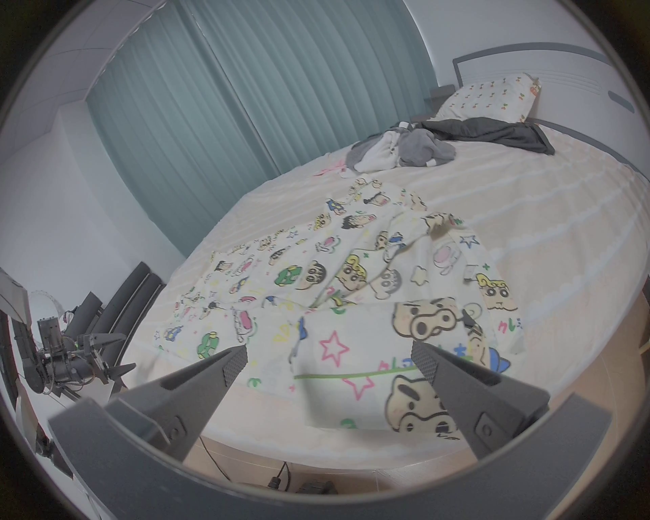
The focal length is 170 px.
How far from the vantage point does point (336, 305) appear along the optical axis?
0.588 feet

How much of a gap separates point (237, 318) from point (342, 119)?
63.23 inches

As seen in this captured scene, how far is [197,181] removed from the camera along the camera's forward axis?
141.7 centimetres

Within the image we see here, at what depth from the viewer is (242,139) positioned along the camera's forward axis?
124.6 cm

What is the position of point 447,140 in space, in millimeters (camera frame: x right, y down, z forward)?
(444, -435, 477)

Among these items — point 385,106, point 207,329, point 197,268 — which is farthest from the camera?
point 385,106

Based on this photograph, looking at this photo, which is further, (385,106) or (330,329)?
(385,106)

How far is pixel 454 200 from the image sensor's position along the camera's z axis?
0.811ft

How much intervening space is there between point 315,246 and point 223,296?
21.3cm

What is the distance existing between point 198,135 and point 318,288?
1.870 meters

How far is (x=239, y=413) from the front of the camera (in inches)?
5.44

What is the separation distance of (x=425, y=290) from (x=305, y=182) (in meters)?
0.688

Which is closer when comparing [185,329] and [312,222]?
[185,329]

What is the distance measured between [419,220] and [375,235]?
64mm

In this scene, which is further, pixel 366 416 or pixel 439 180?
pixel 439 180

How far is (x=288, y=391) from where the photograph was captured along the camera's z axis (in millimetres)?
131

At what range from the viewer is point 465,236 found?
17.7cm

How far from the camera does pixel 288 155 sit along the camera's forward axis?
136.9cm

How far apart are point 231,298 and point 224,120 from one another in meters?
1.652

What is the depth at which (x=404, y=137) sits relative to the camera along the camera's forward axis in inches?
15.56

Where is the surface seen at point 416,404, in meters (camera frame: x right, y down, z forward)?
(0.058, 0.091, 0.083)

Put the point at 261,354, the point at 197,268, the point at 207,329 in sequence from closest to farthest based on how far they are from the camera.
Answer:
1. the point at 261,354
2. the point at 207,329
3. the point at 197,268

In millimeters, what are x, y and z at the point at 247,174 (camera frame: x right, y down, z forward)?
(-717, -796, 1443)
